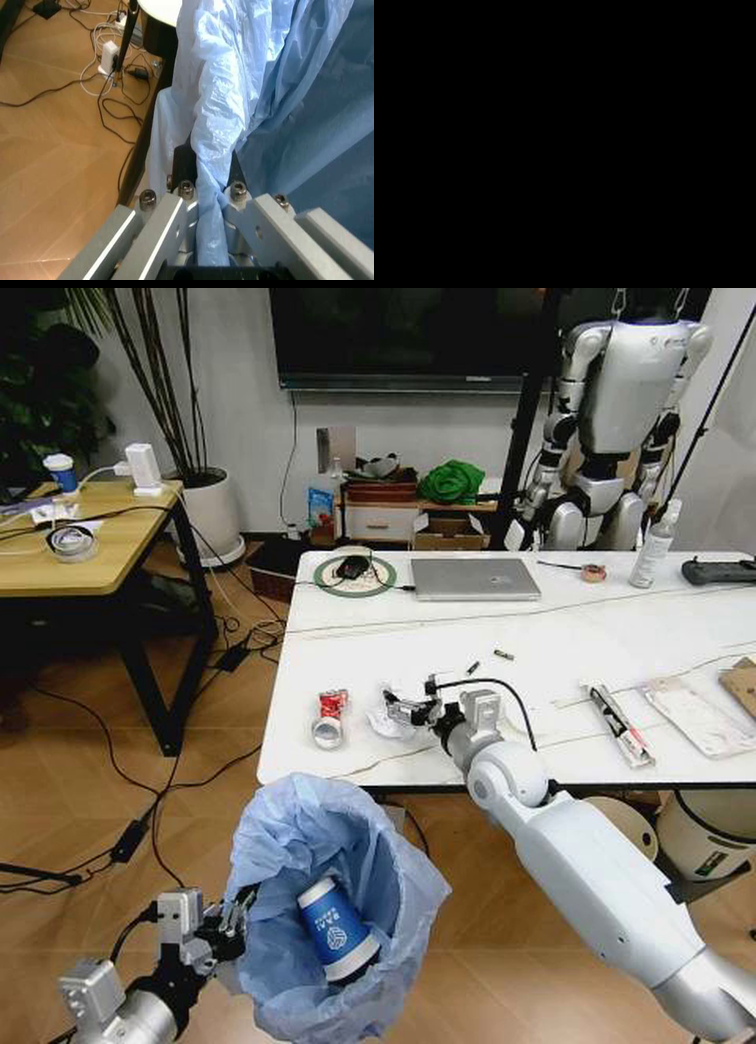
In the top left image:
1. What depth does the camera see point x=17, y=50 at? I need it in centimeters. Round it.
Approx. 101 centimeters.
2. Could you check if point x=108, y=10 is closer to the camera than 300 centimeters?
Yes.
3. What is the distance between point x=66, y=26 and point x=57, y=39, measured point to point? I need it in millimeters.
Approx. 137 millimeters.
